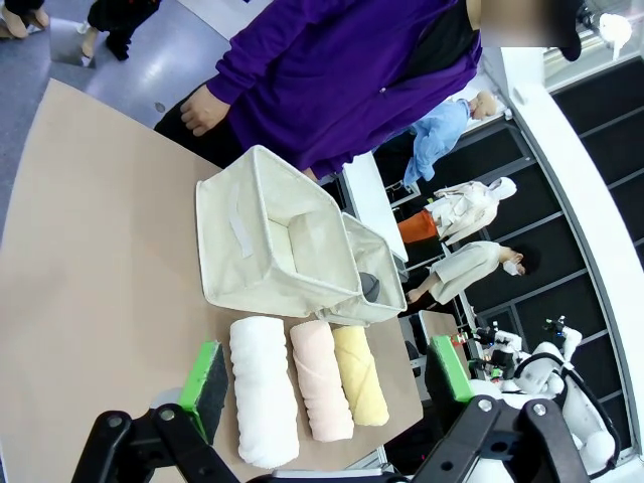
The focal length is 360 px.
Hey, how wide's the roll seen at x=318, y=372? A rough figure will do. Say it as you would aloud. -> Three inches
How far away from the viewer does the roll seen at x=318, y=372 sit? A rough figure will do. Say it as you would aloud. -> Twenty-three inches
